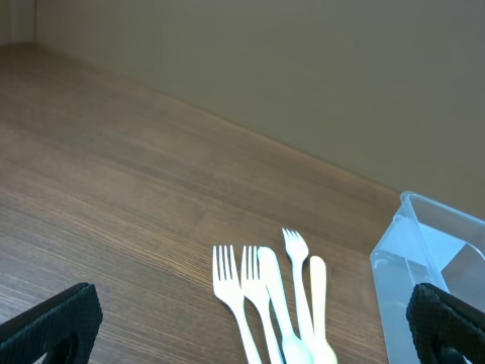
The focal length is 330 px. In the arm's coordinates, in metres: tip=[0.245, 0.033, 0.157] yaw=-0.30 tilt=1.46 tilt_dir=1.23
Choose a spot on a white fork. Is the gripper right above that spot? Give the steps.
White fork: at (228, 292)
Where the gripper would land: below the picture
Error right in the picture: about 0.034 m
Error up in the picture: about 0.138 m
Picture right, in the arm's axes = (cos(yaw), sin(yaw)) = (cos(-0.30), sin(-0.30)) = (0.955, -0.296)
Picture up, in the arm's axes = (-sin(yaw), cos(yaw)) = (0.296, 0.955)
Move = error right * picture right + error up * picture up = 0.034 * (0.955, -0.296) + 0.138 * (0.296, 0.955) = (0.073, 0.122) m
New position = tip + move = (0.245, 0.033) + (0.073, 0.122) = (0.318, 0.155) m
Distance to move = sqrt(0.073^2 + 0.122^2) = 0.142 m
Lined up (within 0.02 m)? 0.142 >= 0.02, so no
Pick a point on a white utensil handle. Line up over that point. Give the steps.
White utensil handle: at (318, 266)
Where the gripper would land: below the picture
Error right in the picture: about 0.134 m
Error up in the picture: about 0.197 m
Picture right, in the arm's axes = (cos(yaw), sin(yaw)) = (cos(-0.30), sin(-0.30)) = (0.955, -0.296)
Picture up, in the arm's axes = (-sin(yaw), cos(yaw)) = (0.296, 0.955)
Move = error right * picture right + error up * picture up = 0.134 * (0.955, -0.296) + 0.197 * (0.296, 0.955) = (0.186, 0.148) m
New position = tip + move = (0.245, 0.033) + (0.186, 0.148) = (0.431, 0.181) m
Distance to move = sqrt(0.186^2 + 0.148^2) = 0.238 m
Already lined up (within 0.02 m)? 0.238 >= 0.02, so no
